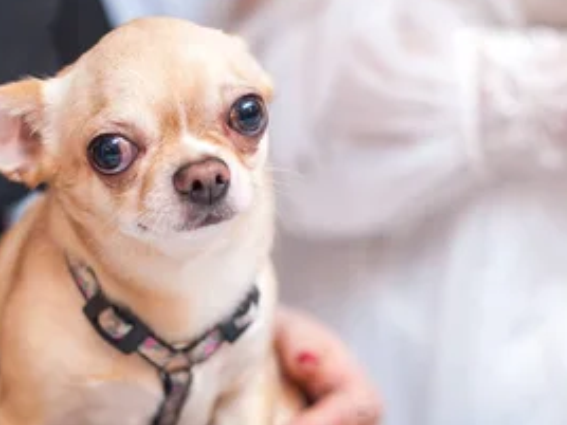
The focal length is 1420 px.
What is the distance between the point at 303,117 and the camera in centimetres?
106

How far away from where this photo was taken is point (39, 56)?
34.9 inches

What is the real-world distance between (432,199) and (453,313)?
0.08m

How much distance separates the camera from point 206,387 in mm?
695

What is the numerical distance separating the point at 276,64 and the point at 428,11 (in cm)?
12

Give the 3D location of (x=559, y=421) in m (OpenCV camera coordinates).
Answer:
(0.19, 0.14, 1.01)

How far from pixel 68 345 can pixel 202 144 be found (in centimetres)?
13

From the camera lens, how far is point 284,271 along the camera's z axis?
3.78 feet

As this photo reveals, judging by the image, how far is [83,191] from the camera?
624 millimetres

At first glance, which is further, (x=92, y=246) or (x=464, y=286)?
(x=464, y=286)

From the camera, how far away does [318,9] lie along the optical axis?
106 centimetres

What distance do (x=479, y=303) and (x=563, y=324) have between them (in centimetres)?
6

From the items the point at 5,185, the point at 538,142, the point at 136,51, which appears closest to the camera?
the point at 136,51

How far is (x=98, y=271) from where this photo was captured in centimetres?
66

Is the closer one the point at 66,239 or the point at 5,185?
the point at 66,239

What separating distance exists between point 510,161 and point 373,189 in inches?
4.0

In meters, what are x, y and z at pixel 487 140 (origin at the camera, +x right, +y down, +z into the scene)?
(0.15, -0.05, 1.03)

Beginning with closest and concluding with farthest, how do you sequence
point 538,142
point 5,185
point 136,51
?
1. point 136,51
2. point 5,185
3. point 538,142

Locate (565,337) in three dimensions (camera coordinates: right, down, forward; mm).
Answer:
(200, 88, 1036)

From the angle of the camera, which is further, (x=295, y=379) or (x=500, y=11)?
(x=500, y=11)

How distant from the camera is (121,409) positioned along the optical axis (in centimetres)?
69

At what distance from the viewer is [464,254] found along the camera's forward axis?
1.07 meters

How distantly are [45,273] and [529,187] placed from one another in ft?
1.68
